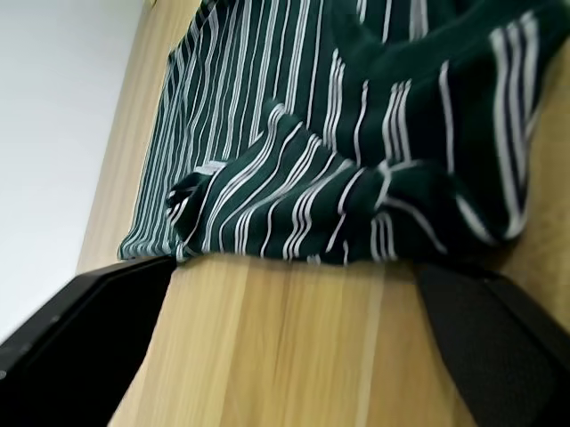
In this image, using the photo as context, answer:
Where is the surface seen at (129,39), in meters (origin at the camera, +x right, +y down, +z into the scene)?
(-0.424, -0.505, 0.709)

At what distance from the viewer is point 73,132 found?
2.105ft

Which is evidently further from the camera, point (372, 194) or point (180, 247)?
point (180, 247)

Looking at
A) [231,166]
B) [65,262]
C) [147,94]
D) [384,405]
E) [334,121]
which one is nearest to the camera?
[384,405]

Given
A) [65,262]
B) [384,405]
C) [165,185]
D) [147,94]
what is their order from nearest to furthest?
[384,405] → [165,185] → [147,94] → [65,262]

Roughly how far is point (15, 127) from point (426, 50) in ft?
2.610

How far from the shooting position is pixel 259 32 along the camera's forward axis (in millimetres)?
208

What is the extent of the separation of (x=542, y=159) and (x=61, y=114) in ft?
2.805

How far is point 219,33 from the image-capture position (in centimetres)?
27.0

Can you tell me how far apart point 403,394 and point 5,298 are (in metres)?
0.758

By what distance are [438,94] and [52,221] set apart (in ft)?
2.553

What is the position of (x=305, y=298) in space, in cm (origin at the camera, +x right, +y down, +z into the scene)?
(0.8, 3.3, 13.2)

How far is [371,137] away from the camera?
0.360 feet

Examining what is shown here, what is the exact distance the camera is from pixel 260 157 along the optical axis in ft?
0.549

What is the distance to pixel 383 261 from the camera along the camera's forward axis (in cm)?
10.7

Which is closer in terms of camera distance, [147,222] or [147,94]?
[147,222]

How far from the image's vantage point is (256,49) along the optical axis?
0.206m

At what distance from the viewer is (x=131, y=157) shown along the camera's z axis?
47.4cm

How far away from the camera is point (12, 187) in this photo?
55.1cm

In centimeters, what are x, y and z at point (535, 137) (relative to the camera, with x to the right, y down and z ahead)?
(7.6, -2.9, 8.2)

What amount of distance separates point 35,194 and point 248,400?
2.325 feet

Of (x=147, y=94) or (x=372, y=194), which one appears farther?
(x=147, y=94)

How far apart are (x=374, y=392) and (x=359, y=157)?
9.4cm
